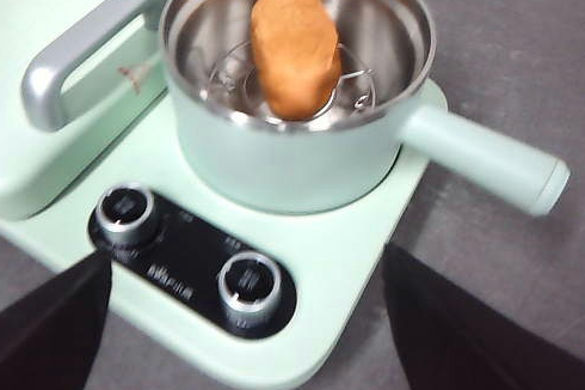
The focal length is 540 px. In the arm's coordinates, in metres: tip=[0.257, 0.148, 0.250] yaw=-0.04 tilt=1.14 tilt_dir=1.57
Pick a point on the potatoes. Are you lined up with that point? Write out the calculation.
Potatoes: pixel (295, 62)
Spot straight below the gripper: below the picture
Gap right in the picture ≈ 0.020 m
Gap up in the picture ≈ 0.175 m
Picture right, in the arm's axes = (cos(yaw), sin(yaw)) = (cos(-0.04), sin(-0.04)) = (0.999, -0.040)
Picture up, in the arm's axes = (-sin(yaw), cos(yaw)) = (0.040, 0.999)
Move = gap right × picture right + gap up × picture up = 0.020 × (0.999, -0.040) + 0.175 × (0.040, 0.999) = (0.027, 0.174) m
Target = tip + move = (0.257, 0.148) + (0.027, 0.174) = (0.284, 0.322) m
Distance to move = √(0.027² + 0.174²) = 0.176 m
Lined up (within 0.02 m)? 0.176 ≥ 0.02, so no
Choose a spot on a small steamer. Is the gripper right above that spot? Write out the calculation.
Small steamer: pixel (297, 129)
Spot straight below the gripper: below the picture
Gap right in the picture ≈ 0.018 m
Gap up in the picture ≈ 0.121 m
Picture right, in the arm's axes = (cos(yaw), sin(yaw)) = (cos(-0.04), sin(-0.04)) = (0.999, -0.040)
Picture up, in the arm's axes = (-sin(yaw), cos(yaw)) = (0.040, 0.999)
Move = gap right × picture right + gap up × picture up = 0.018 × (0.999, -0.040) + 0.121 × (0.040, 0.999) = (0.023, 0.120) m
Target = tip + move = (0.257, 0.148) + (0.023, 0.120) = (0.280, 0.268) m
Distance to move = √(0.023² + 0.120²) = 0.122 m
Lined up (within 0.02 m)? 0.122 ≥ 0.02, so no
